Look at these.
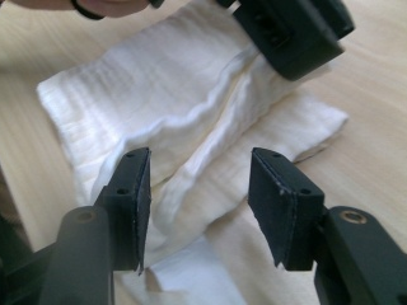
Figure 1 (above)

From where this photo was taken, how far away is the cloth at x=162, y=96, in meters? 0.164 meters
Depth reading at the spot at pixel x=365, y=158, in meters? 0.146 meters
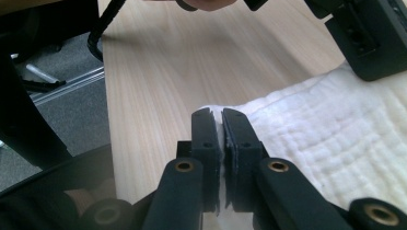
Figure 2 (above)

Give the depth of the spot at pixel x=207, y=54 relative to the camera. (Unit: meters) 0.214 meters
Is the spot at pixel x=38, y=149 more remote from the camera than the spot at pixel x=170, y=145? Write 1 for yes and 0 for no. 1
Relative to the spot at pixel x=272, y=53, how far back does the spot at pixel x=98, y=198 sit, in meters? 0.056 meters
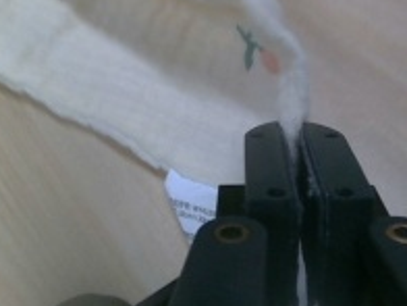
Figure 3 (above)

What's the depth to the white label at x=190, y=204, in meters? 0.116 meters
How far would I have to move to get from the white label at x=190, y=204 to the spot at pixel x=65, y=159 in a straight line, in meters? 0.048 meters
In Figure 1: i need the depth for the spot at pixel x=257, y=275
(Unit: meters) 0.122 meters
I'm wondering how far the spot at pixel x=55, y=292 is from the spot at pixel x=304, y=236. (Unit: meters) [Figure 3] 0.074 meters
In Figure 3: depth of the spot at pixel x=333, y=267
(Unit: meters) 0.073 meters
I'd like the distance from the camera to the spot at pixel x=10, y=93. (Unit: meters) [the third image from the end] 0.205 meters
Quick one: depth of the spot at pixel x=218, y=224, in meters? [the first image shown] 0.135 meters
